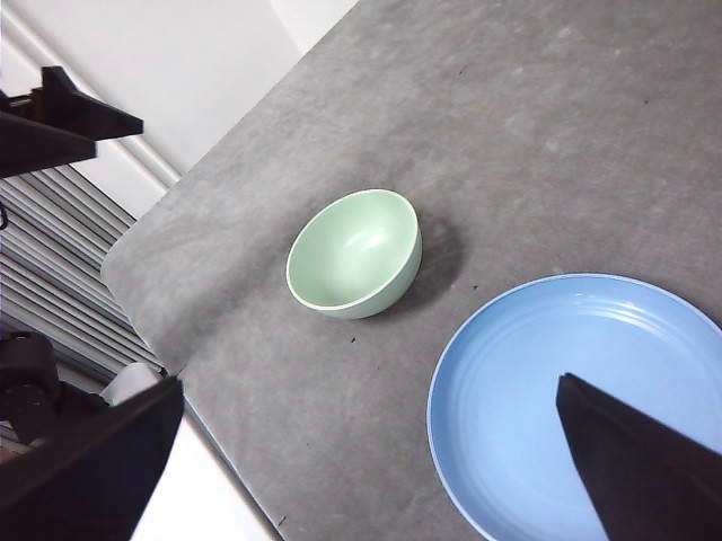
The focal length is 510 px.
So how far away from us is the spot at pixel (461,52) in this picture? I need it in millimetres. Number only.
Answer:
668
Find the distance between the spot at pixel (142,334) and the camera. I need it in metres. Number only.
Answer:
0.627
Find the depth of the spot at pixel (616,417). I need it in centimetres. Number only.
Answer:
9.8
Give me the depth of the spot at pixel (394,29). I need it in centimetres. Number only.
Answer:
78.7
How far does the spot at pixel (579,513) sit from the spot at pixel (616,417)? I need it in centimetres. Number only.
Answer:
25.9
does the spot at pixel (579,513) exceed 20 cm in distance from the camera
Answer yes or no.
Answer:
yes
